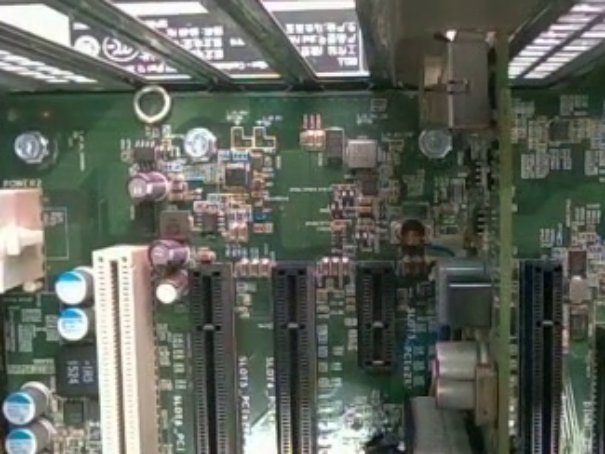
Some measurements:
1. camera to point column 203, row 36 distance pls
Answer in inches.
Approximately 5.0 in.
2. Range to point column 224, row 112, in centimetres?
Approximately 18.6 cm.
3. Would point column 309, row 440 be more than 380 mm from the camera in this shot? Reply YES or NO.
NO.
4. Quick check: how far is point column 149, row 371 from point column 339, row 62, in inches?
Approximately 3.5 in.
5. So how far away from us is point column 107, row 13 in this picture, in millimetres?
Approximately 109 mm.
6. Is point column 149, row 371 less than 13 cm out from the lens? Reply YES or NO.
NO.
